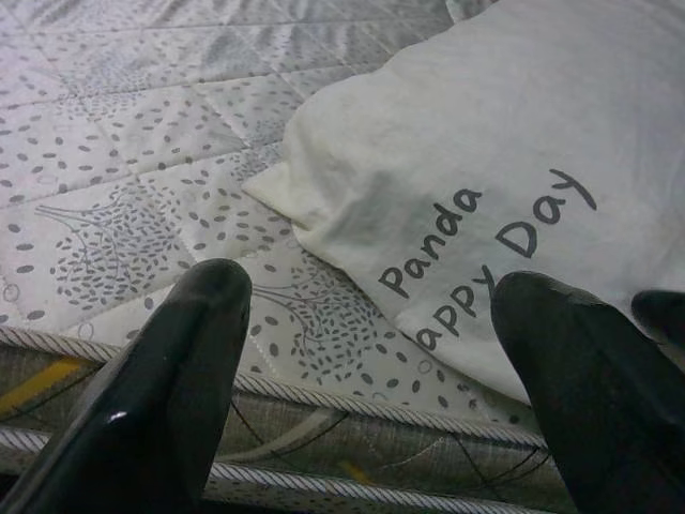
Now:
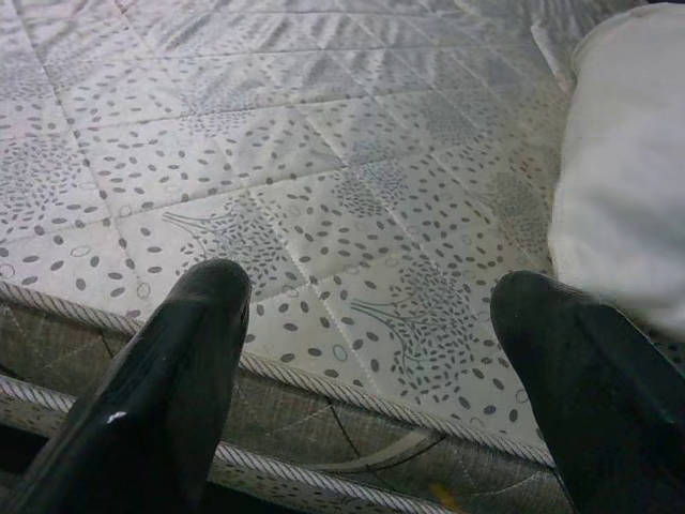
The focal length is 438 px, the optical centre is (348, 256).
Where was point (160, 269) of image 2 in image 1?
[31, 268]
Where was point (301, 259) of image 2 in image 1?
[195, 247]
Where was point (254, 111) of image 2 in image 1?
[145, 92]
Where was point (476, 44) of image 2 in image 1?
[389, 18]
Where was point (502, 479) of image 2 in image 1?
[406, 449]
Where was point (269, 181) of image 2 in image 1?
[161, 166]
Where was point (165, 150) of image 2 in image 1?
[39, 137]
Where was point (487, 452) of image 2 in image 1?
[390, 425]
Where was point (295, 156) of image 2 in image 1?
[192, 139]
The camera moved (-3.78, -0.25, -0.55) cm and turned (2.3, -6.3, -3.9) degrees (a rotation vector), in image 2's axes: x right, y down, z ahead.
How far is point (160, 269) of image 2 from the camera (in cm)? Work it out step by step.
Same point in image 1: (31, 268)
Lens distortion: small
Corrected for the turn = (31, 268) rotated by (-2.3, 6.3, 3.9) degrees = (98, 266)
Shift in x = 98 - 160 = -62 px
Pixels from centre = 98 - 348 = -250 px
Depth = (focal length * move right - pixels from centre * move ahead) / shift = (438 * (-3.78) - (-250) * (-0.55)) / (-62) = (-1655.64 - 137.5) / (-62) = -1793.14 / (-62) = 28.9 cm
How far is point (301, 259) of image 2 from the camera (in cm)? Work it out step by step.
Same point in image 1: (195, 247)
Lens distortion: small
Corrected for the turn = (195, 247) rotated by (-2.3, 6.3, 3.9) degrees = (248, 256)
Shift in x = 248 - 301 = -53 px
Pixels from centre = 248 - 348 = -100 px
Depth = (focal length * move right - pixels from centre * move ahead) / shift = (438 * (-3.78) - (-100) * (-0.55)) / (-53) = (-1655.64 - 55) / (-53) = -1710.64 / (-53) = 32.3 cm
